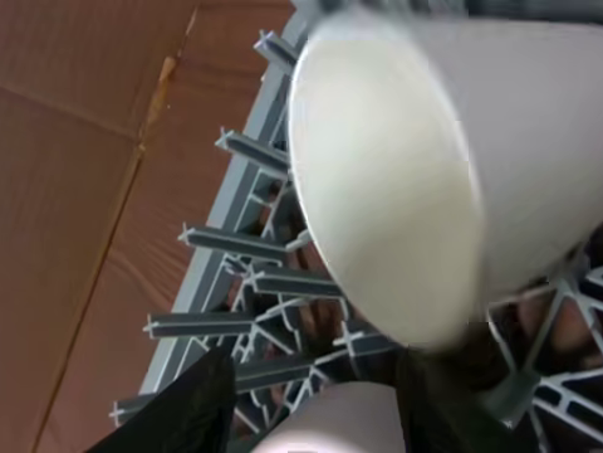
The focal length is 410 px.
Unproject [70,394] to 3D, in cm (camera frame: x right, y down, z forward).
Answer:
(-23.5, 17.1, 41.8)

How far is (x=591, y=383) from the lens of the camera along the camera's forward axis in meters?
0.168

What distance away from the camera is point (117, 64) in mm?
378

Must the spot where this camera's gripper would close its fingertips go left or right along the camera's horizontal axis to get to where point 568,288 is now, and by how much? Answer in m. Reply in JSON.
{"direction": "right", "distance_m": 0.116}

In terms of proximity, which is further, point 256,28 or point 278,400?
point 256,28

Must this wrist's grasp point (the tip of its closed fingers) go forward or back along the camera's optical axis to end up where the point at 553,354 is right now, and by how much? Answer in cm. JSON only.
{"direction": "forward", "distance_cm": 8.4}

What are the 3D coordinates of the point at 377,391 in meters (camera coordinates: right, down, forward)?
(0.034, 0.073, 0.180)

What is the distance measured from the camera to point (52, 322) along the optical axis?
411mm

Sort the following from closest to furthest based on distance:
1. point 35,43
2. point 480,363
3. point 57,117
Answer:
point 480,363 → point 35,43 → point 57,117

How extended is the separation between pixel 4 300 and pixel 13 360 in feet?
0.219

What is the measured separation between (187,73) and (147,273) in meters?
0.195

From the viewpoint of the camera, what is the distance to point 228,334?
10.30 inches

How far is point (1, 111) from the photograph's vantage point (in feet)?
1.070

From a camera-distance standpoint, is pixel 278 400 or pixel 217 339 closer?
pixel 278 400

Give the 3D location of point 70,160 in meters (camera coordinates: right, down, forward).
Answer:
(-0.210, -0.060, 0.374)

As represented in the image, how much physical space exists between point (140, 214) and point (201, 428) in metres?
0.357

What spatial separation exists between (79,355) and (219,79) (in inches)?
12.20

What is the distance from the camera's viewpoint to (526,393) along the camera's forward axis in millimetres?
169

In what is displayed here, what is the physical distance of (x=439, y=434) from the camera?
0.060m

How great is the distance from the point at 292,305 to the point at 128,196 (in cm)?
24.7

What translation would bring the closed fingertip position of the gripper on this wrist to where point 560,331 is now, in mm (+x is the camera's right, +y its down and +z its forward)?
(115, 13, 84)

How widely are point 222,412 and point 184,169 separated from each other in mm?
313

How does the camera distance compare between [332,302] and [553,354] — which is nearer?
[553,354]

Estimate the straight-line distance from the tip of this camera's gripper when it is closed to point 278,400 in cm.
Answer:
17.9

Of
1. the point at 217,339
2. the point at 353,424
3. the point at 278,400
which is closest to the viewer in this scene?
the point at 353,424

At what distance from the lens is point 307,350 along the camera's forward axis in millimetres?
252

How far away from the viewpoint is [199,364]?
0.083 m
